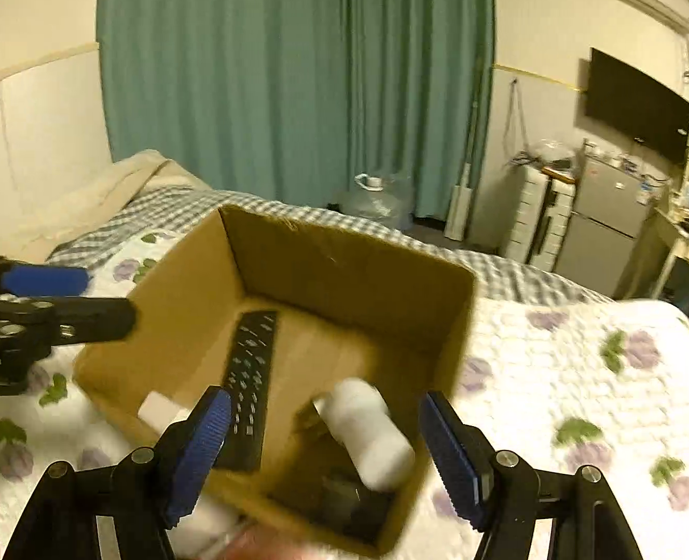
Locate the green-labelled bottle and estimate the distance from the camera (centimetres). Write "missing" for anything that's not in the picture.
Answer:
missing
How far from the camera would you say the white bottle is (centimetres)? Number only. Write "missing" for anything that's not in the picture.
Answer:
15.4
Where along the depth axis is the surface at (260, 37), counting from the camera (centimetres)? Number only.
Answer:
112.3
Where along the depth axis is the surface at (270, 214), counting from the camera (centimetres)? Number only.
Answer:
25.0
